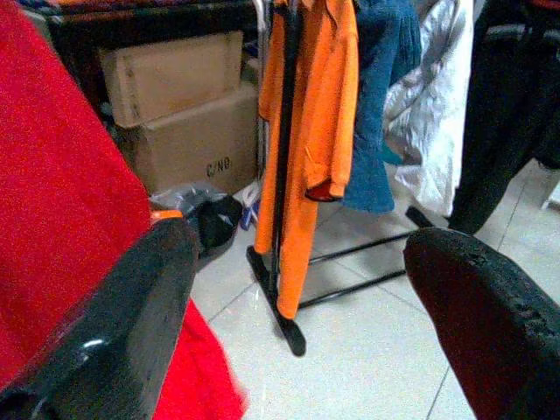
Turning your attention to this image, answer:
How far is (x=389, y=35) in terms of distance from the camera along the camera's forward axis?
0.503m

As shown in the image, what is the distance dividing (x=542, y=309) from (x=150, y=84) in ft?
3.189

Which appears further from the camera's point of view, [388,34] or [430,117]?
[430,117]

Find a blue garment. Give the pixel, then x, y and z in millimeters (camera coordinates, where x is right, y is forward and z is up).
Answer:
(378, 104), at (155, 546, 155)

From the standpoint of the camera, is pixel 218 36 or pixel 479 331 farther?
pixel 218 36

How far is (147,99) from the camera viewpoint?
0.907 meters

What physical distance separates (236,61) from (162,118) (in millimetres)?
318

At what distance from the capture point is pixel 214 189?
3.712 feet

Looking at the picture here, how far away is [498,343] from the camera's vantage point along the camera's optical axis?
0.216ft

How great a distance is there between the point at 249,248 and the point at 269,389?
40.3cm

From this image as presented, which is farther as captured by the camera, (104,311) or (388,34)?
(388,34)

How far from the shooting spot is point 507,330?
0.063 metres

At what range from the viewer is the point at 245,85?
116.9 centimetres

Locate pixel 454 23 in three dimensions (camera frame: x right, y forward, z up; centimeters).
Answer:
(29.0, 57.7, 29.8)

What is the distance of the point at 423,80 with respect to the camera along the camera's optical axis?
2.179ft

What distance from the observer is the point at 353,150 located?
22.79 inches

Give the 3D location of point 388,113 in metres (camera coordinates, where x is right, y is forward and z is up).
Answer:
(0.229, 0.734, 0.190)

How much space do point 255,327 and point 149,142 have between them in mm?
551
